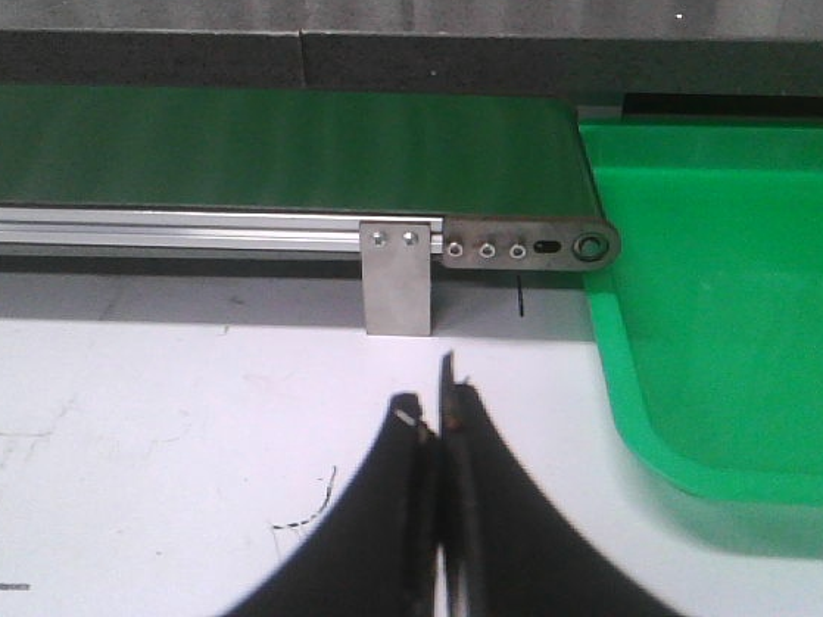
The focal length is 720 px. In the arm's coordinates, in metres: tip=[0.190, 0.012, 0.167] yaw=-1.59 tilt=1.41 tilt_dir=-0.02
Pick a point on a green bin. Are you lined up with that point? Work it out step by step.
Green bin: pixel (757, 337)
Where the gripper would land if it went straight down: below the image
Gap right in the image ≈ 0.161 m
Gap up in the image ≈ 0.208 m
Image right, in the arm's axes = (cos(yaw), sin(yaw)) = (cos(-1.59), sin(-1.59)) = (-0.019, -1.000)
Image up, in the arm's axes = (-sin(yaw), cos(yaw)) = (1.000, -0.019)
Move = gap right × image right + gap up × image up = 0.161 × (-0.019, -1.000) + 0.208 × (1.000, -0.019) = (0.205, -0.165) m
New position = tip + move = (0.190, 0.012) + (0.205, -0.165) = (0.395, -0.153) m
Length of the move = √(0.205² + (-0.165)²) = 0.263 m
Lined up (within 0.02 m)? 0.263 ≥ 0.02, so no
